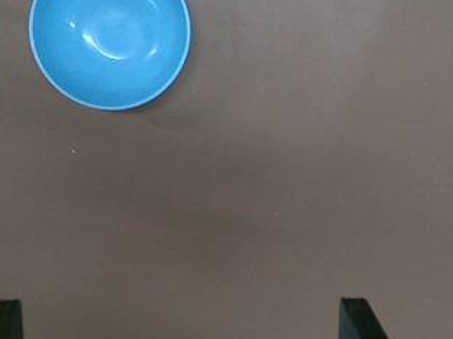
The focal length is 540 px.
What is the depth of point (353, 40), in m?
0.509
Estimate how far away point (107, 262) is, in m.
0.532
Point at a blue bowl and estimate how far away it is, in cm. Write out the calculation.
Pixel: (108, 14)
Edge pixels: (29, 29), (190, 29)
Apparent size = 190 − 29 = 161 px
True size ≈ 13.6 cm
Distance = focal length × true size ÷ apparent size = 540 × 13.6 ÷ 161 = 45.6 cm
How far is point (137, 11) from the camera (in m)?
0.481
